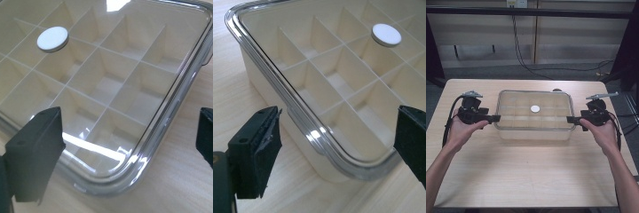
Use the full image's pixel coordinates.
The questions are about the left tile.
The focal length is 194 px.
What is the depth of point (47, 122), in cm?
8.1
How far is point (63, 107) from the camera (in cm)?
22.1
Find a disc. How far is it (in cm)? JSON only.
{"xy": [53, 37], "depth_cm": 20.3}
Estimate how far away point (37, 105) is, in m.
0.257
